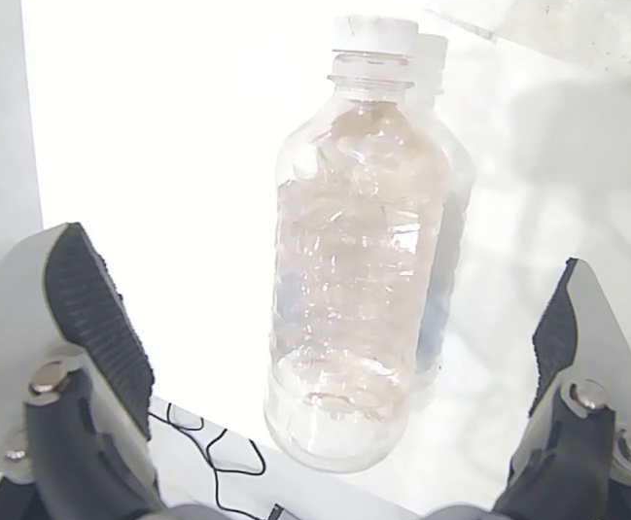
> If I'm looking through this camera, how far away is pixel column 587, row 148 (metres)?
It's roughly 0.169 metres from the lens.
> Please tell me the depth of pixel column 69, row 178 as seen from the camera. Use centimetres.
I'd estimate 29.3 centimetres.
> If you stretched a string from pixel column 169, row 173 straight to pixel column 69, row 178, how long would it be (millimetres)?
Looks like 82 millimetres.
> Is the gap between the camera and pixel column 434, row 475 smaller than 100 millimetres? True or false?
False
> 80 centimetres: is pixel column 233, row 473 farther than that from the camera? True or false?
True
